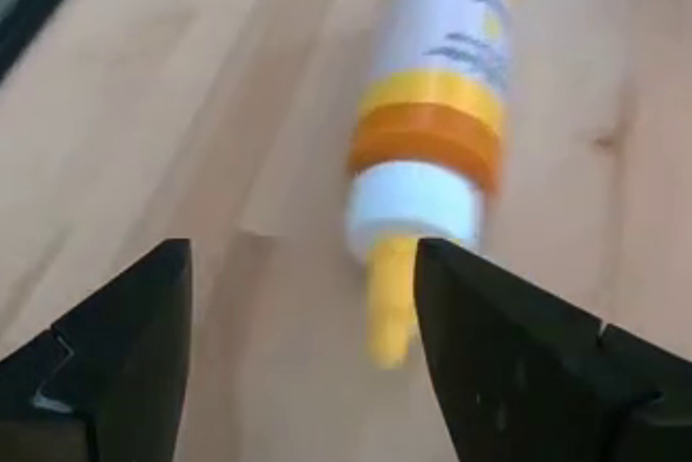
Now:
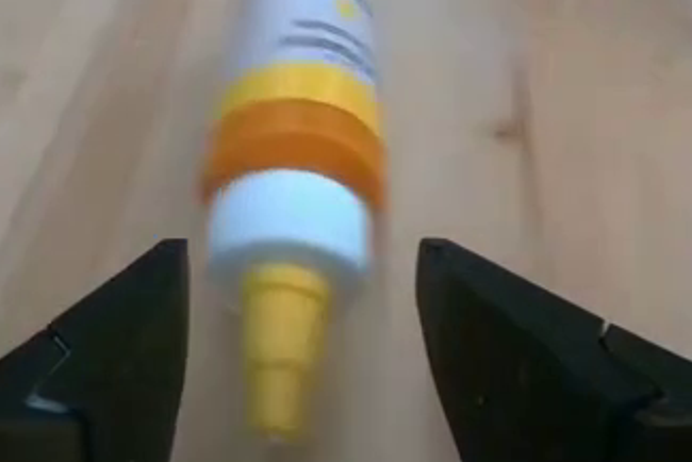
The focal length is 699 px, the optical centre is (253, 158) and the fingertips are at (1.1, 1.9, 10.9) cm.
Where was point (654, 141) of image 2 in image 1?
out of view
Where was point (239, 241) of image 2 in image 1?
[372, 216]
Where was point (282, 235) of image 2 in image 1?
[405, 215]
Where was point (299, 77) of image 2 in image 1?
[437, 84]
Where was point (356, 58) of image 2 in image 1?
[490, 71]
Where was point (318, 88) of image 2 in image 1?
[452, 95]
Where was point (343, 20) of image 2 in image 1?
[484, 33]
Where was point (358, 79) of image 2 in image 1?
[489, 90]
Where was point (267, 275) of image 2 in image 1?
[393, 245]
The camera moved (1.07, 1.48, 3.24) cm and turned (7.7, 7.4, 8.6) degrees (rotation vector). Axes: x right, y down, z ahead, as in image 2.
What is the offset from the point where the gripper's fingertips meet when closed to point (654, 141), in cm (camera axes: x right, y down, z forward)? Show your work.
Same point in image 1: out of view, so can't triangulate
Depth ≈ 14.5 cm
Right of the camera = (x - centre x) * depth / focal length = (654 - 253) * 14.5 / 699 = 8.3 cm
Down from the camera = (y - centre y) * depth / focal length = (141 - 158) * 14.5 / 699 = -0.4 cm
Offset = (right, down, depth) - fingertips = (8.3, -0.4, 14.5) - (1.1, 1.9, 10.9) = (7.2, -2.3, 3.6) cm
Between the fingers? no
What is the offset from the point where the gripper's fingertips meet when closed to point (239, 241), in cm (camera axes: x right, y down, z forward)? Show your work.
Same point in image 1: (372, 216)
Lens distortion: small
Corrected for the turn = (372, 216) rotated by (-7.7, -7.4, -8.6) degrees = (297, 299)
Parallax in x = 297 - 239 = 58 px
Pixels from centre = 297 - 253 = 44 px
Depth = (focal length * move right - pixels from centre * move ahead) / parallax = (699 * 1.07 - 44 * 3.24) / 58 = (747.93 - 142.56) / 58 = 605.37 / 58 = 10.4 cm
Right of the camera = (x - centre x) * depth / focal length = (239 - 253) * 10.4 / 699 = -0.2 cm
Down from the camera = (y - centre y) * depth / focal length = (241 - 158) * 10.4 / 699 = 1.2 cm
Offset = (right, down, depth) - fingertips = (-0.2, 1.2, 10.4) - (1.1, 1.9, 10.9) = (-1.3, -0.7, -0.5) cm
Between the fingers? yes
